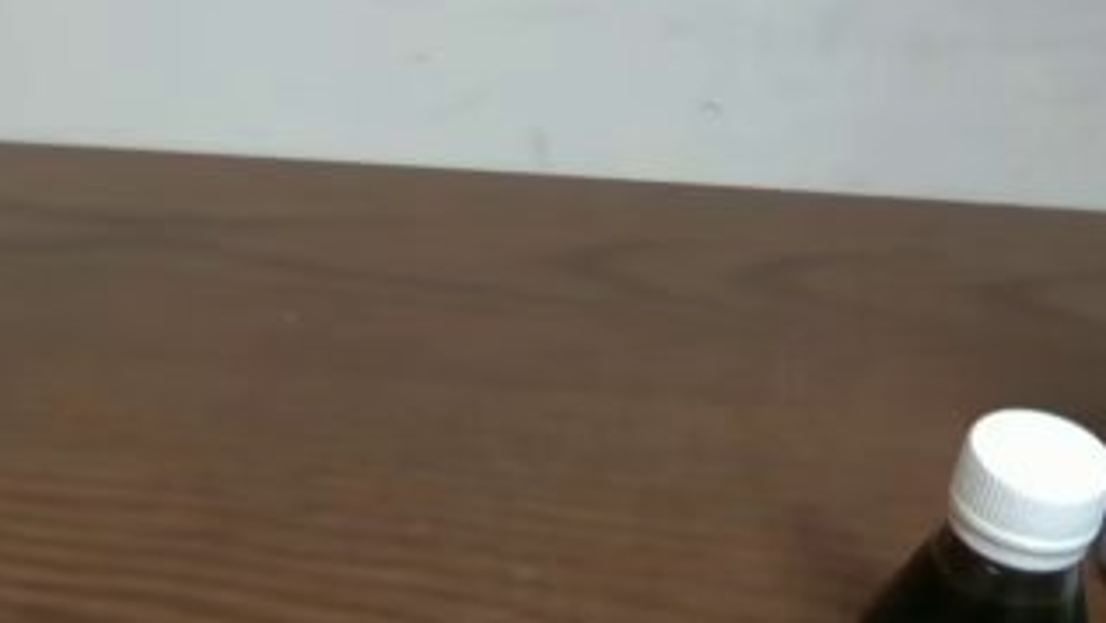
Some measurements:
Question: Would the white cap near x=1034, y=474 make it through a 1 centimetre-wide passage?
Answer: nope

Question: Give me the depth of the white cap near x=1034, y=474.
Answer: Estimated at 0.229 metres.

